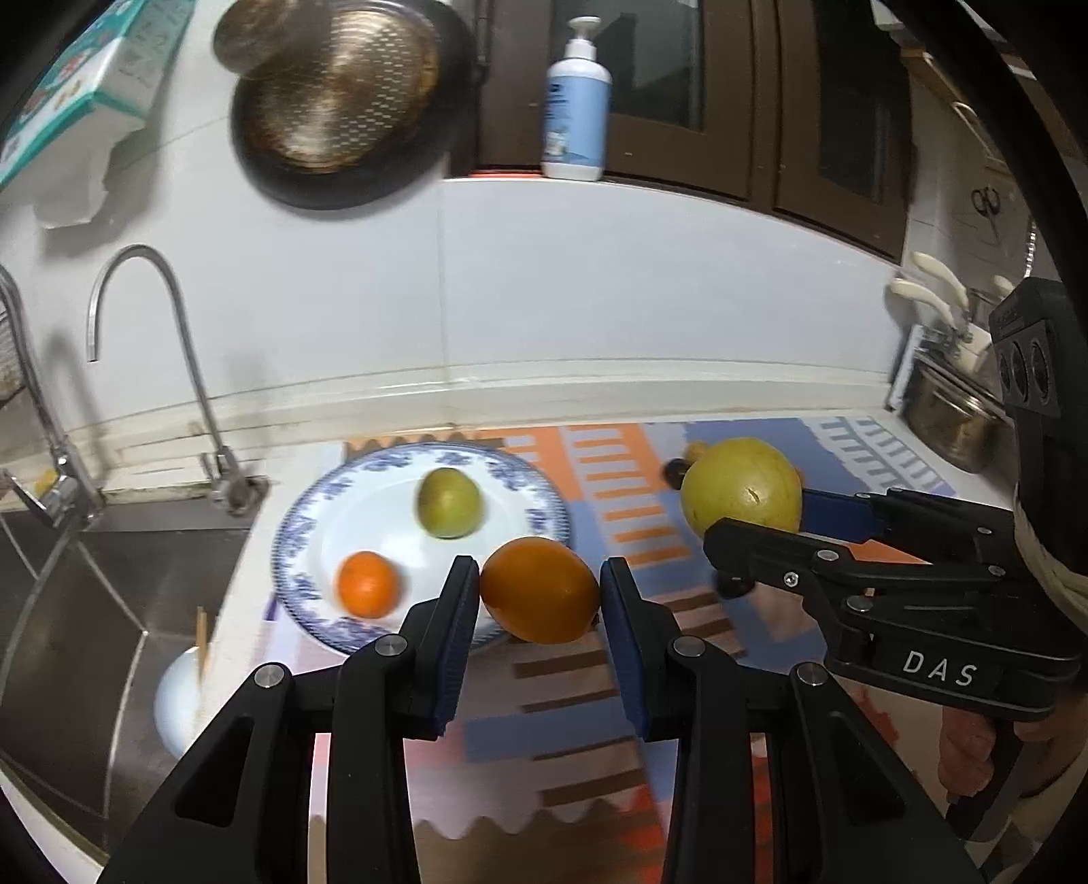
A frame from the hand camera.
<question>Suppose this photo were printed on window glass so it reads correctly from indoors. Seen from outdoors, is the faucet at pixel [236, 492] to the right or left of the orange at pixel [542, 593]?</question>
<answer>right</answer>
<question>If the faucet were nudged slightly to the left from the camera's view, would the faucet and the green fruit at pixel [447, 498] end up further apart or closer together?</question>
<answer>further apart</answer>
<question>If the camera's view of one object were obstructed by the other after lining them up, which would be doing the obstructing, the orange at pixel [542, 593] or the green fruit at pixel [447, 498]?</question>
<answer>the orange</answer>
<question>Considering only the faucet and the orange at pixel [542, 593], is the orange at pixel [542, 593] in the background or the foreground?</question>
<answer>the foreground</answer>
